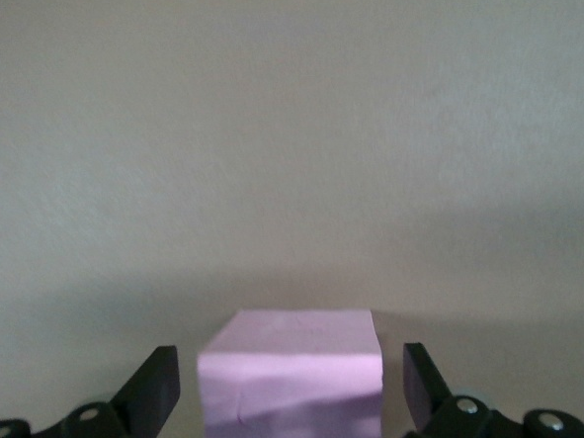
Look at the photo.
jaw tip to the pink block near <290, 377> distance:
38 mm
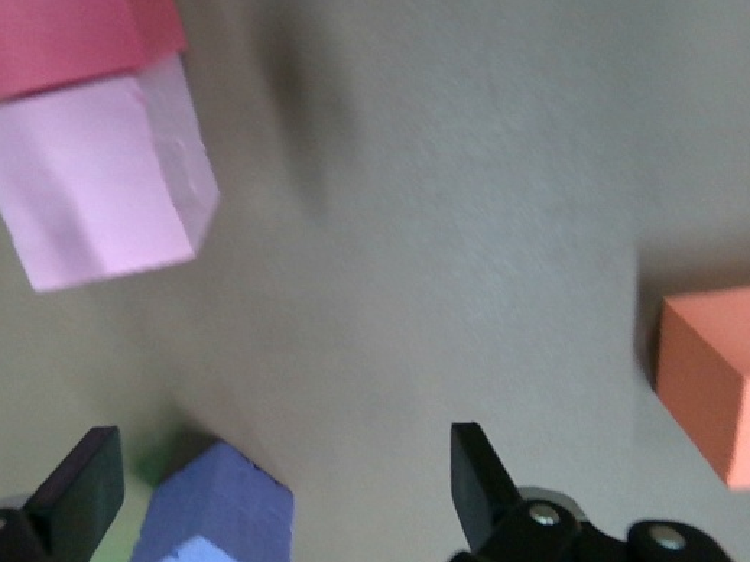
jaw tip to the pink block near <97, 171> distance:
95 mm
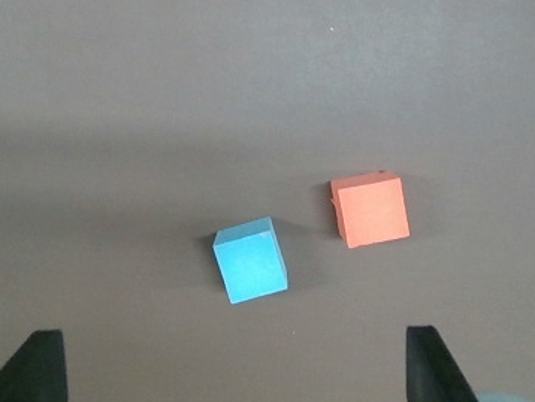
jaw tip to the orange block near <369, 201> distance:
406 mm
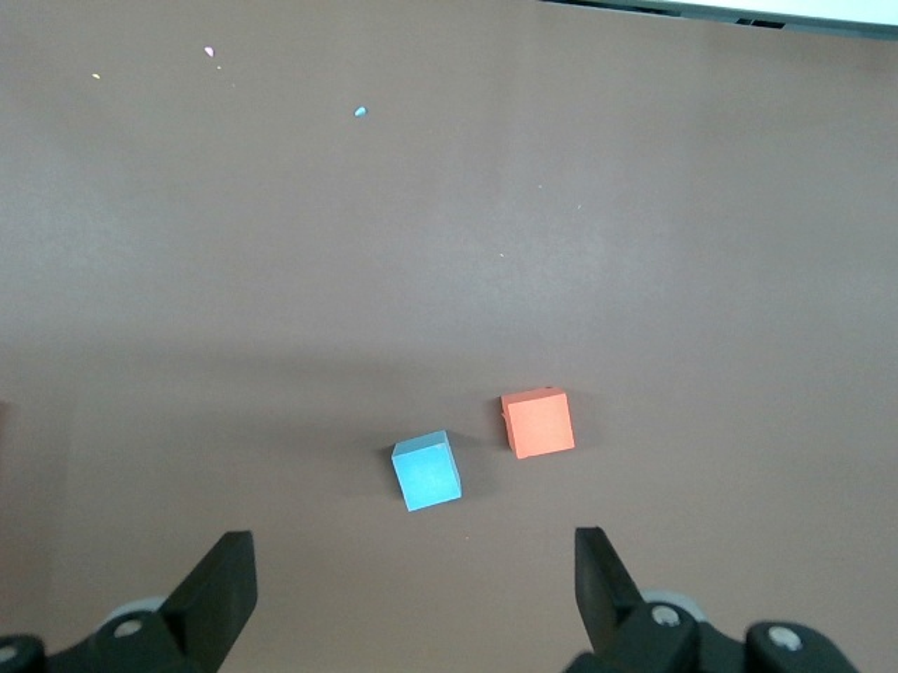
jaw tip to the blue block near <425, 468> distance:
409 mm
